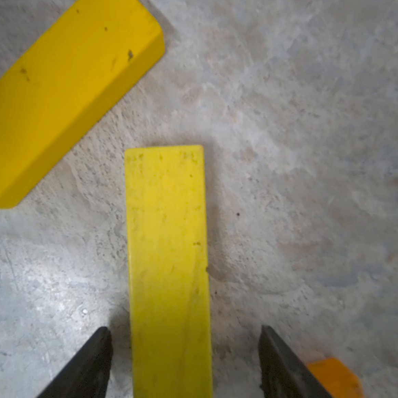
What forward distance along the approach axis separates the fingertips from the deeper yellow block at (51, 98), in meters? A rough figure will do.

Around 0.03 m forward.

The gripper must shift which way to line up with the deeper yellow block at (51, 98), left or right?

Left, judging by the image.

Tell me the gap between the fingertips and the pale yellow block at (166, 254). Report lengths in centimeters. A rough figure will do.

It measures 4 cm.

